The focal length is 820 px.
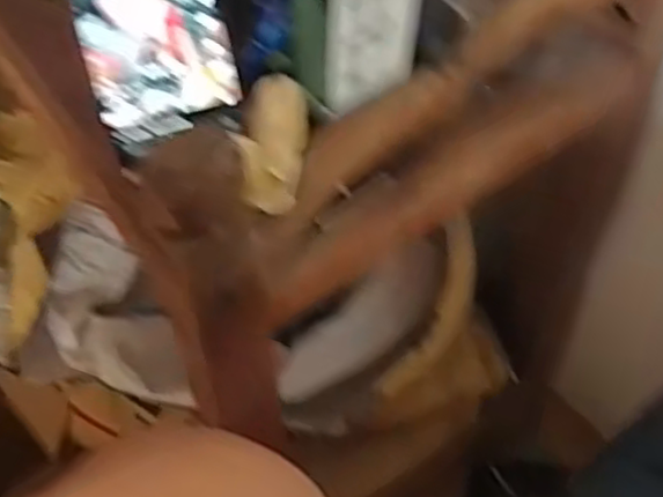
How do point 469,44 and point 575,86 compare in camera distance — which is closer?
point 469,44

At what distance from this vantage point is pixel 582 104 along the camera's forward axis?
570 mm

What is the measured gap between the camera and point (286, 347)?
67.6cm

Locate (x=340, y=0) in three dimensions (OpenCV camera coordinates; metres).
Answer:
(0.005, -0.120, 0.387)

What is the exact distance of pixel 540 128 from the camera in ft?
1.832

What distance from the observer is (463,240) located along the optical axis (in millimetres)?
692

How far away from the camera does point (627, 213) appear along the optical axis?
0.759 meters

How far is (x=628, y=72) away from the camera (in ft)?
1.873

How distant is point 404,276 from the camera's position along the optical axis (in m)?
0.712

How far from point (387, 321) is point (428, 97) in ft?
0.926

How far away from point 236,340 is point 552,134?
0.262 m

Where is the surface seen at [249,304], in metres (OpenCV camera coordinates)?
(-0.045, 0.030, 0.453)

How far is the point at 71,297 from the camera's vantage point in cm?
77.4

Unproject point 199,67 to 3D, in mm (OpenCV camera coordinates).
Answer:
(-70, -96, 427)

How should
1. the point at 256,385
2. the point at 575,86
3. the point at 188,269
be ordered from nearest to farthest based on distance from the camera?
1. the point at 188,269
2. the point at 256,385
3. the point at 575,86

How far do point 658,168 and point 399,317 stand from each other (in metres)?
0.248

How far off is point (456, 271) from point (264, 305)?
10.56 inches

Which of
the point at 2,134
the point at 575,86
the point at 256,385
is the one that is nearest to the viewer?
the point at 256,385

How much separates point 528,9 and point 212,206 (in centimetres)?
24.0

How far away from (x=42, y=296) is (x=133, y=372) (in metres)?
0.113

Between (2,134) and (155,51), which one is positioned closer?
(155,51)

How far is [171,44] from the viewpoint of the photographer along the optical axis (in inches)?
16.48

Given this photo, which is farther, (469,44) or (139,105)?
(469,44)
